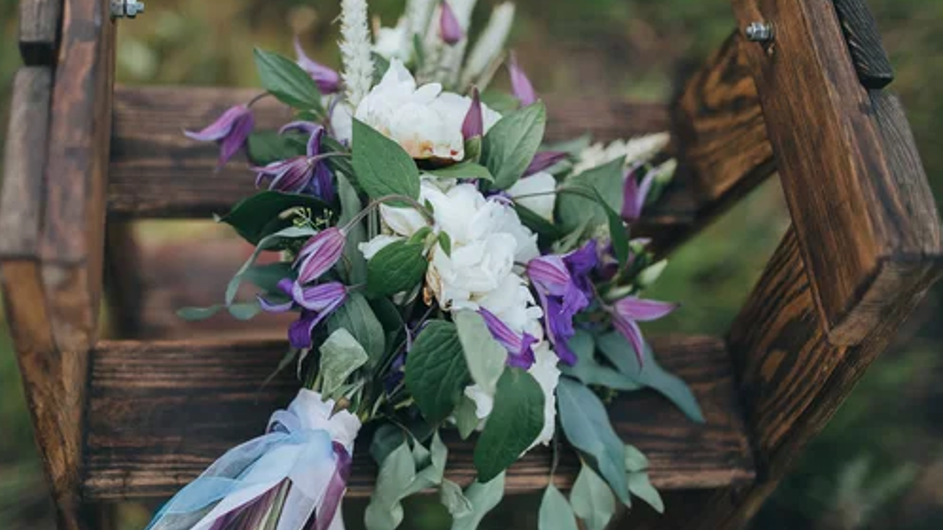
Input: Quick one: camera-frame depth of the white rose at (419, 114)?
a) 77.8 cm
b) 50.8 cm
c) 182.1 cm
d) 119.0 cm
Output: a
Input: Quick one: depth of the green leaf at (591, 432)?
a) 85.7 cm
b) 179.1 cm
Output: a
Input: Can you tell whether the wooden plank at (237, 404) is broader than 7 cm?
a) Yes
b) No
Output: a
